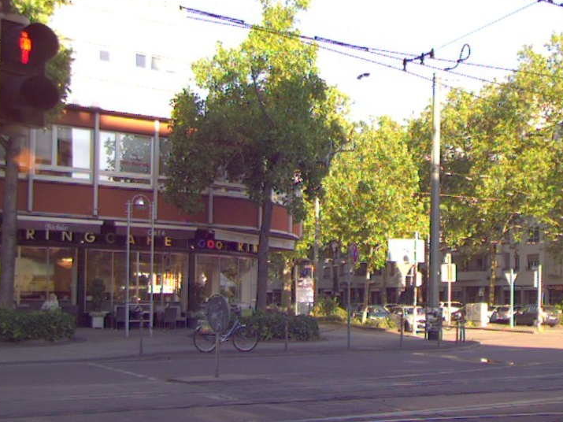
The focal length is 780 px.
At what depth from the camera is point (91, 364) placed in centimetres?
1701

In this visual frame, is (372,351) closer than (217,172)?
Yes

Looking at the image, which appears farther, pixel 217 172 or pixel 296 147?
pixel 217 172

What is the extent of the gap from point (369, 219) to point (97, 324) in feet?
48.7

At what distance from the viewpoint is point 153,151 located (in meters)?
30.2

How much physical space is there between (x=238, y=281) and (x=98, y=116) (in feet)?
34.5

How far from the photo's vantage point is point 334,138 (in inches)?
1261

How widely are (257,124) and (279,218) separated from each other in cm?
719

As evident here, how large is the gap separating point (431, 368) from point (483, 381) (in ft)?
8.29

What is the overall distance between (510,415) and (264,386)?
4215 millimetres

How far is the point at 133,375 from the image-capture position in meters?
14.5

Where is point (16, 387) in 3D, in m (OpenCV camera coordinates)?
(-4.10, 2.65, 12.06)

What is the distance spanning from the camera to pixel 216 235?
31.5m

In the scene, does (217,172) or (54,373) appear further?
(217,172)

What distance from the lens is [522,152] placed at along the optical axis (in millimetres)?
56411

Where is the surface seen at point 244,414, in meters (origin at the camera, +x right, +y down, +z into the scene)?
(-0.44, 2.32, 9.06)

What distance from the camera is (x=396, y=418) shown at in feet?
28.6

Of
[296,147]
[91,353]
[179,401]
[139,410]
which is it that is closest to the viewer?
[139,410]

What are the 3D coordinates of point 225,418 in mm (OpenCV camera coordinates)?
(-626, 2233, 8565)

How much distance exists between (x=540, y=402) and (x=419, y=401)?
1.68 m

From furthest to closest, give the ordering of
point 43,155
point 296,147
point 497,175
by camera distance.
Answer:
point 497,175 → point 43,155 → point 296,147

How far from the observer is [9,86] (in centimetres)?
431

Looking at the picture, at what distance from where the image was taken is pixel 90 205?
94.2 ft
